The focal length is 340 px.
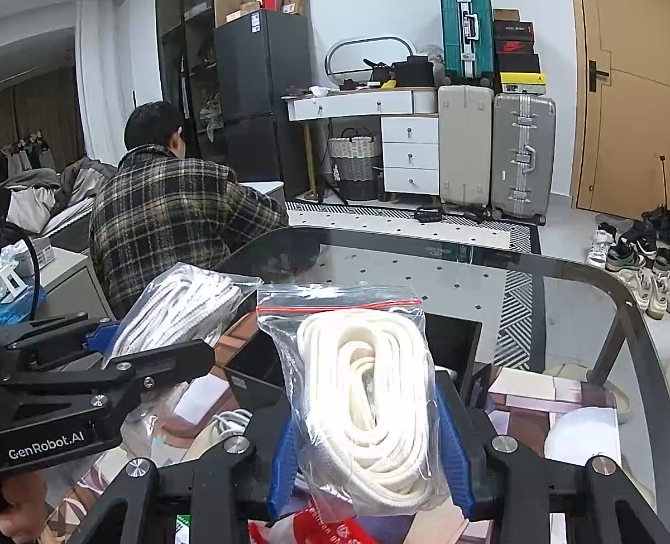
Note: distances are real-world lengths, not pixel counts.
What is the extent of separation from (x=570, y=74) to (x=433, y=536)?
2424mm

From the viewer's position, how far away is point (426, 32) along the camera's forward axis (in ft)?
5.908

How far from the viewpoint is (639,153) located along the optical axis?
1.478 metres

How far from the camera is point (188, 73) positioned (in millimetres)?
2339

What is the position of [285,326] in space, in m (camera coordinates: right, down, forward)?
(-0.021, 0.022, 0.140)

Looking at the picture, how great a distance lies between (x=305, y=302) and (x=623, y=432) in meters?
0.305

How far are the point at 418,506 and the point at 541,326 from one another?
35.4 centimetres

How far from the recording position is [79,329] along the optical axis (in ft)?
0.512

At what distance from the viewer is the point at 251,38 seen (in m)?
1.898

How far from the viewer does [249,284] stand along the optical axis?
188 mm

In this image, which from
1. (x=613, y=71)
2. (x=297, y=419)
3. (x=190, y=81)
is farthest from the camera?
(x=190, y=81)

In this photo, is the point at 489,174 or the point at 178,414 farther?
the point at 489,174

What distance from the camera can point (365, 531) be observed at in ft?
0.573

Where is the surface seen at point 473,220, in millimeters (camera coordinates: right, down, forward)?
(767, -296, 1790)

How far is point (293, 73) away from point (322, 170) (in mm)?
765

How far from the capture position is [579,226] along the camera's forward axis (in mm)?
1651

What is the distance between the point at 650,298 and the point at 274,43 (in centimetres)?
253.5

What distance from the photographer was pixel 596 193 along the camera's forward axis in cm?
178.0

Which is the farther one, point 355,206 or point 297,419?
point 355,206

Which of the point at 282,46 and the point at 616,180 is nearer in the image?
the point at 616,180

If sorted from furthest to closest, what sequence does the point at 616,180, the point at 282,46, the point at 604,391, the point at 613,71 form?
1. the point at 282,46
2. the point at 616,180
3. the point at 613,71
4. the point at 604,391

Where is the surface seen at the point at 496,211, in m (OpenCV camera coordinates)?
(0.912, -0.361, 1.783)

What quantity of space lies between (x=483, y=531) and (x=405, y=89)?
1.991 m
